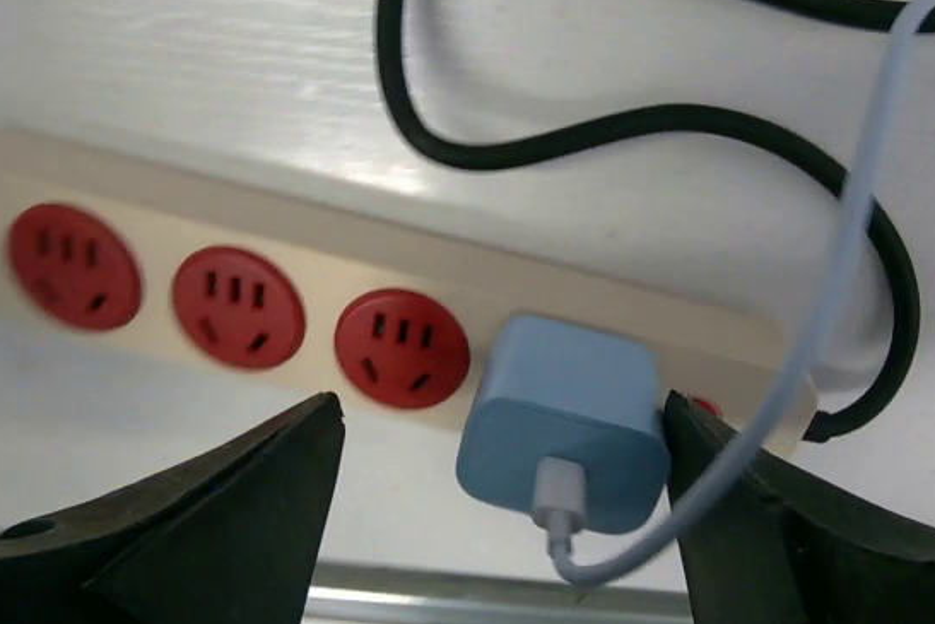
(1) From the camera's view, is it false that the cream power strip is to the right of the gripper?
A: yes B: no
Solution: A
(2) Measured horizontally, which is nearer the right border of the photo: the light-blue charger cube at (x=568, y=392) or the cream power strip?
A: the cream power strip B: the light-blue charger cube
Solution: B
